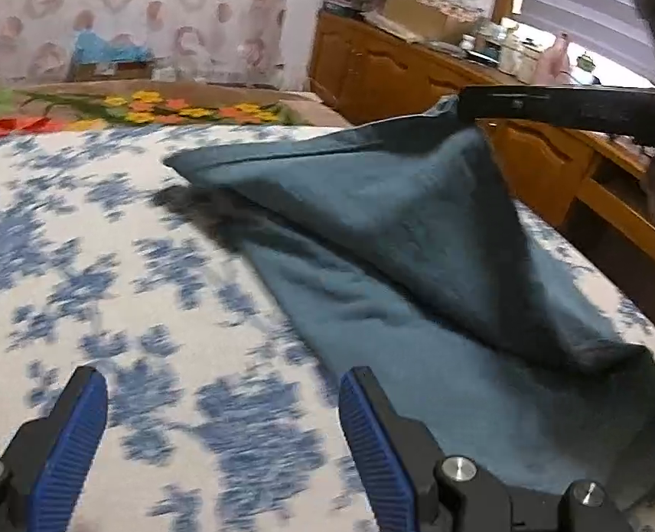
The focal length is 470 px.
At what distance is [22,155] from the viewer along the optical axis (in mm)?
289

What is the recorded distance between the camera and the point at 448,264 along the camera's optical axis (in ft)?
0.83

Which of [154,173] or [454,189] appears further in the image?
[154,173]

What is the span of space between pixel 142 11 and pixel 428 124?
6.295ft

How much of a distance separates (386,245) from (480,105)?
3.80 inches

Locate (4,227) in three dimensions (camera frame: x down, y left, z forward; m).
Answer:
(-0.022, 0.184, 0.224)

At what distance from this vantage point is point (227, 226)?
0.28m

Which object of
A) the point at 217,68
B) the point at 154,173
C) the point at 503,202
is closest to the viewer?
the point at 503,202

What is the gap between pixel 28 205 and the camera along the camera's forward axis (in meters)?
0.25

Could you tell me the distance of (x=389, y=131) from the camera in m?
0.27

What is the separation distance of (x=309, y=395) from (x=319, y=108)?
139.7 cm

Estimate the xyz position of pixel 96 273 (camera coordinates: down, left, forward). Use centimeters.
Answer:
(0.4, 11.7, 22.0)

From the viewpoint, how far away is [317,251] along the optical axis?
26.9 centimetres

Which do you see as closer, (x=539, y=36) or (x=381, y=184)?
(x=381, y=184)

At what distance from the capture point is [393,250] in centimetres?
25.8

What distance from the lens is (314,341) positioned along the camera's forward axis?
0.737 ft

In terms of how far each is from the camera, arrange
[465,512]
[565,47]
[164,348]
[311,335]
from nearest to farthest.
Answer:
[465,512]
[164,348]
[311,335]
[565,47]

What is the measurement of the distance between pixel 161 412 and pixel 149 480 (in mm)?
31

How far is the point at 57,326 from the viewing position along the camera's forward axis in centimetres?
18.5

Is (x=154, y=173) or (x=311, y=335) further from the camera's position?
(x=154, y=173)

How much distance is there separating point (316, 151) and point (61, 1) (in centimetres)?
187.8

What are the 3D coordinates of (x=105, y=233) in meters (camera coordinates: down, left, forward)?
(-0.019, 0.126, 0.246)

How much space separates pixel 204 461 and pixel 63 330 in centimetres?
8.8
